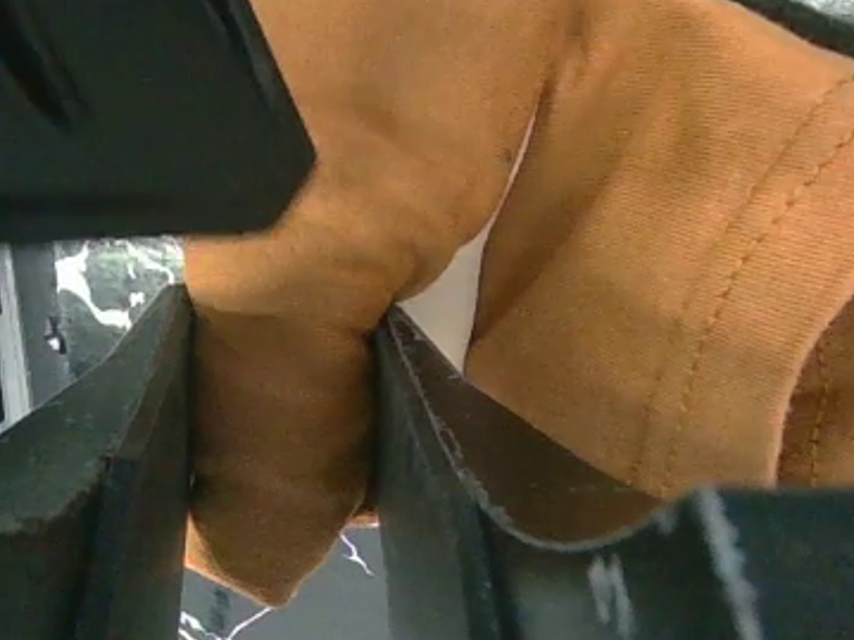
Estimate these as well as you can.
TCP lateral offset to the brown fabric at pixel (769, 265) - right by 0.054 meters
